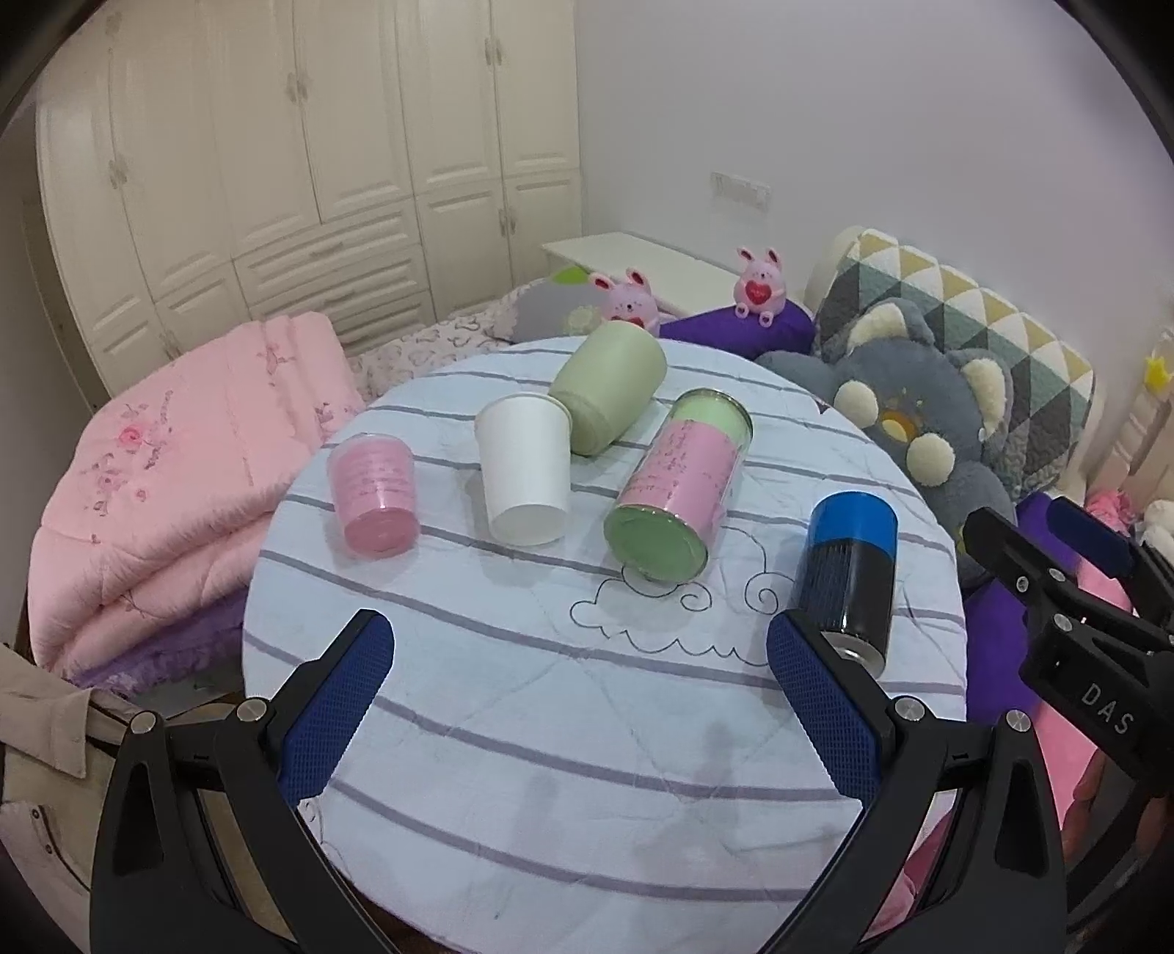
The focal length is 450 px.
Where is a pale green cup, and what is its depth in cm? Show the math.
Location: (617, 369)
Edge pixels: (571, 357), (638, 416)
Span in pixels = √((638 − 571)² + (416 − 357)²) = 89 px
Physical span ≈ 7.2 cm
Distance from the camera = focal length × physical span / span in pixels = 450 × 7.2 / 89 = 36.4 cm
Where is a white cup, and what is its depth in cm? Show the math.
Location: (523, 432)
Edge pixels: (522, 392), (522, 546)
Span in pixels = 546 − 392 = 154 px
Physical span ≈ 10.4 cm
Distance from the camera = focal length × physical span / span in pixels = 450 × 10.4 / 154 = 30.4 cm
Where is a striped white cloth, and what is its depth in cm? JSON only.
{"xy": [580, 759], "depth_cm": 20.1}
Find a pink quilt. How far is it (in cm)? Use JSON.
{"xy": [197, 439], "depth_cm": 68.1}
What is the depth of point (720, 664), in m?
0.24
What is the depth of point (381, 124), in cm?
121.2
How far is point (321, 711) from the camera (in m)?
0.07
